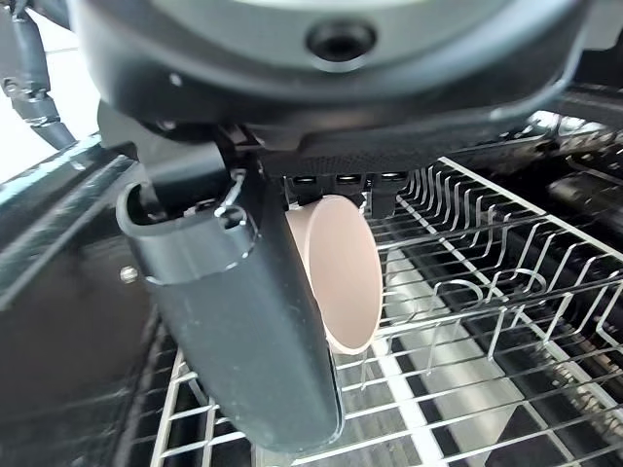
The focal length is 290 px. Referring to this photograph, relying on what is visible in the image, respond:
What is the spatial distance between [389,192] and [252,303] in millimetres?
93

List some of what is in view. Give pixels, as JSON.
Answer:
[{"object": "cup", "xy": [342, 272]}]

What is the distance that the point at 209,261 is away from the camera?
0.203 feet

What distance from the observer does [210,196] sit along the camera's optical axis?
6.6 cm

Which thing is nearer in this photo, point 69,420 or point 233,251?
point 233,251

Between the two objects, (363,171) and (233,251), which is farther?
(363,171)

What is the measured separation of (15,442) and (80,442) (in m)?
0.039

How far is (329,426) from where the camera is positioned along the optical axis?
0.296 feet

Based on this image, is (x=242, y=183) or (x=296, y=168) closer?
(x=242, y=183)

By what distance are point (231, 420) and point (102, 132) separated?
7.9cm

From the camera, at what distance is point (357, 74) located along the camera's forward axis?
0.048 meters

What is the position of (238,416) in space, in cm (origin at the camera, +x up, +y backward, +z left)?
(-4.8, -8.2, 2.0)

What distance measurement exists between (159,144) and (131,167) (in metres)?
0.226

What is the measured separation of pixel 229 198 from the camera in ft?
0.200

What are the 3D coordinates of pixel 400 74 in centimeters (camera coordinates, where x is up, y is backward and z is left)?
(2.7, -4.8, -1.4)

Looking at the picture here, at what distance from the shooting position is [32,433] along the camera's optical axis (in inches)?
6.62

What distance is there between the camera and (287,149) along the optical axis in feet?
0.218

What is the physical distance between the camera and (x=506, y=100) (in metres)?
0.051
